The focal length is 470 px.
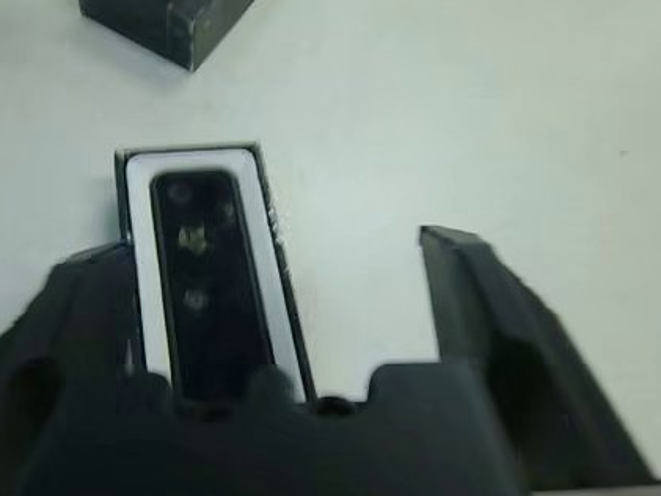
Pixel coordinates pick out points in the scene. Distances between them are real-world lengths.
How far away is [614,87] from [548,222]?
107 millimetres

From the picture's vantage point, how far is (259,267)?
0.14 m

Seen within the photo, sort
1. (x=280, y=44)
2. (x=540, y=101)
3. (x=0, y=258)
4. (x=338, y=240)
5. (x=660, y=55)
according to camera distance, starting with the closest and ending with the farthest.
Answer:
(x=0, y=258) → (x=338, y=240) → (x=280, y=44) → (x=540, y=101) → (x=660, y=55)

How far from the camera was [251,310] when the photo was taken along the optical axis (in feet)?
0.45

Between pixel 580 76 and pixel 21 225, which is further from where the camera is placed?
pixel 580 76

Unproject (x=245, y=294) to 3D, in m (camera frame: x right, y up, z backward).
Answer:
(-0.026, -0.014, -0.139)

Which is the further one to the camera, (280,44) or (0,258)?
(280,44)

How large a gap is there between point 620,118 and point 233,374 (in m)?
0.24

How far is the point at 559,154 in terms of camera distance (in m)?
0.23

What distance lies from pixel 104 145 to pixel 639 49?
11.62 inches

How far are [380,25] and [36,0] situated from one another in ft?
0.51

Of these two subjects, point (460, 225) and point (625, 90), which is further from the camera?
point (625, 90)

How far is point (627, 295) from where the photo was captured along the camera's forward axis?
0.677 feet

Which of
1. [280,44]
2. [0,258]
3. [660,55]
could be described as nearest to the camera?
[0,258]

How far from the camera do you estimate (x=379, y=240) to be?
184 millimetres

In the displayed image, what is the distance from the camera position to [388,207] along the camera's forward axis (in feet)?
0.63

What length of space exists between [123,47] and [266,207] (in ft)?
0.33

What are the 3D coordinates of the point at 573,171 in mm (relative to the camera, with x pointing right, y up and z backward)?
(112, 35, -229)

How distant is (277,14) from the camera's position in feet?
0.72

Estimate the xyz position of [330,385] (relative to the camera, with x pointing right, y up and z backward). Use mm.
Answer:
(0, -46, -156)

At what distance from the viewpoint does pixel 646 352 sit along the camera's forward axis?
0.646 feet

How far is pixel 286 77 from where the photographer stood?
0.20 m

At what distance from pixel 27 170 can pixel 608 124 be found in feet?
0.87
